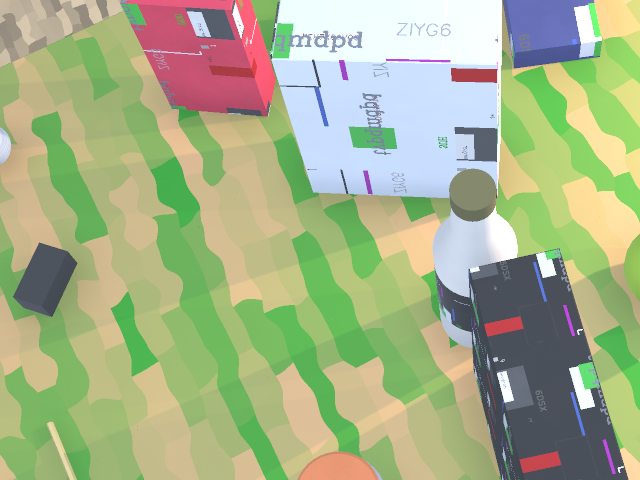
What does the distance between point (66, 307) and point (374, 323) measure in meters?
0.267

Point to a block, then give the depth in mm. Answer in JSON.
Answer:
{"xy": [45, 279], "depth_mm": 1009}

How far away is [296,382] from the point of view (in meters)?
0.971

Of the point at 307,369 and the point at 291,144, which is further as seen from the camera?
the point at 291,144

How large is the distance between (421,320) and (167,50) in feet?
1.011

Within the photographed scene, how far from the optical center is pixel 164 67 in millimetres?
1023

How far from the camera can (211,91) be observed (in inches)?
41.27

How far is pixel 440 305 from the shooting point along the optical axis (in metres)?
0.929

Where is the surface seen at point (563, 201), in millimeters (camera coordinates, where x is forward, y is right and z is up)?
(1003, 205, 32)

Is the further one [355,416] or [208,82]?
[208,82]

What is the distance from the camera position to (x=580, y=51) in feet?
3.422

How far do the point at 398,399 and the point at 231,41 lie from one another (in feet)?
1.044

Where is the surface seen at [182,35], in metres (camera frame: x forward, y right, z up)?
(0.969, -0.112, 0.166)

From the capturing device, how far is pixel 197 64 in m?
1.009

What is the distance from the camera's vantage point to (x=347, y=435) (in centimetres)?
94.7

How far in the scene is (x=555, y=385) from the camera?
28.46 inches

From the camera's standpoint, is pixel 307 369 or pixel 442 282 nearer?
pixel 442 282

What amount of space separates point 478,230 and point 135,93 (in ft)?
1.442
